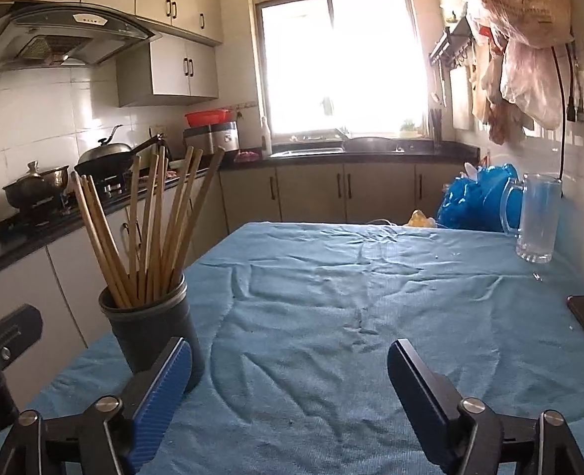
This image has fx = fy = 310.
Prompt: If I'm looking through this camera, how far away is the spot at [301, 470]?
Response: 16.8 cm

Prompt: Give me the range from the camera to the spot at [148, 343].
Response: 21.7 cm

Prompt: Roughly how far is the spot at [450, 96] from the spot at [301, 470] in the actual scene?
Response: 196.1 cm

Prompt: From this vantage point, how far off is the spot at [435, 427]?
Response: 6.7 cm

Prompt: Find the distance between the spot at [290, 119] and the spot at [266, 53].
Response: 56.4 cm

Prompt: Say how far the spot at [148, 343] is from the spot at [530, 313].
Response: 43.2 cm

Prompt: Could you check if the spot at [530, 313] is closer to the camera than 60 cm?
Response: yes

